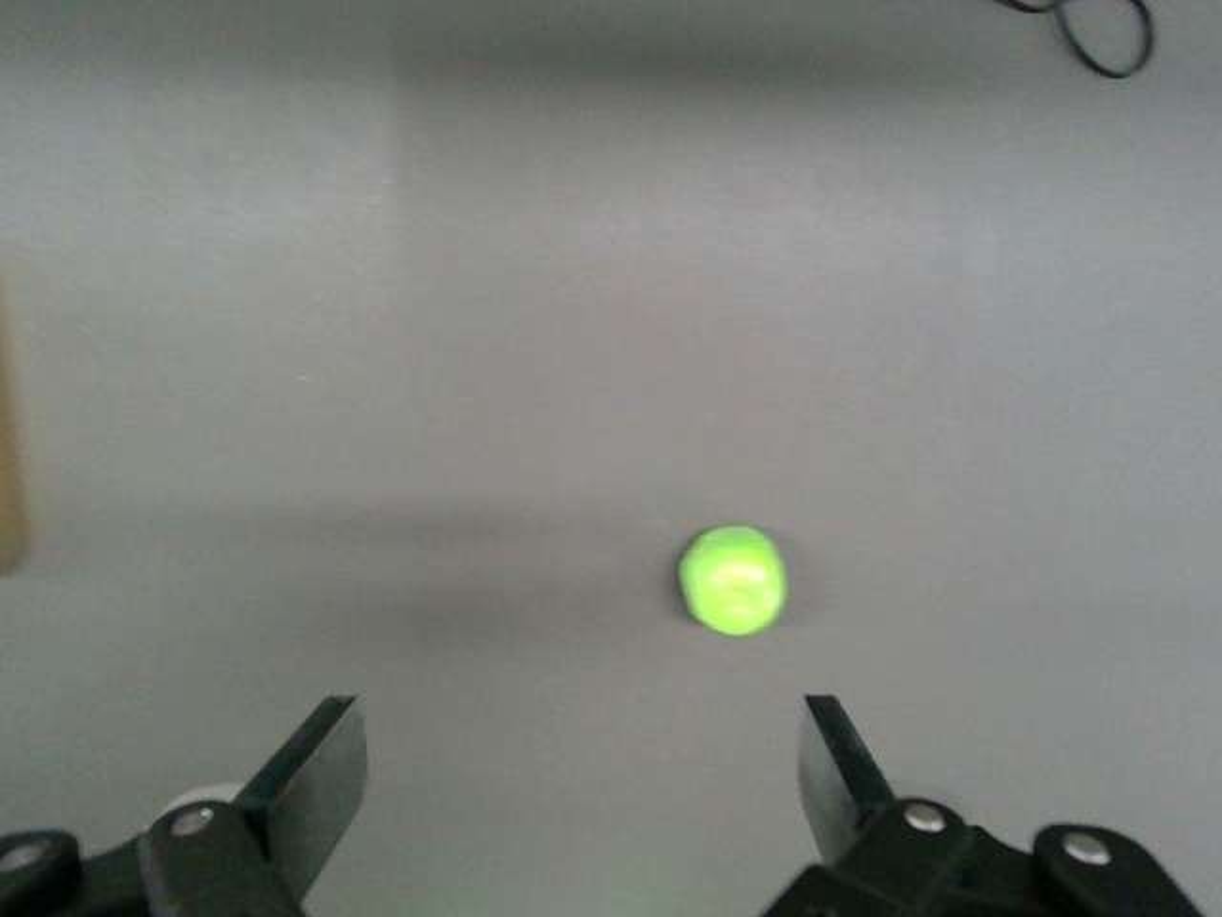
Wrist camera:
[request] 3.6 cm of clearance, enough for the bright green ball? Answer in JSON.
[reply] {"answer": false}
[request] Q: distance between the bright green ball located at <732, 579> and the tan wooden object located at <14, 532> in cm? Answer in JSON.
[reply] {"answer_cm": 56.7}
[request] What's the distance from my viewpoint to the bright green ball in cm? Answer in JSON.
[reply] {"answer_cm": 51.3}
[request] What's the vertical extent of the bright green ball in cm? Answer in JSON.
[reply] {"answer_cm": 7.0}
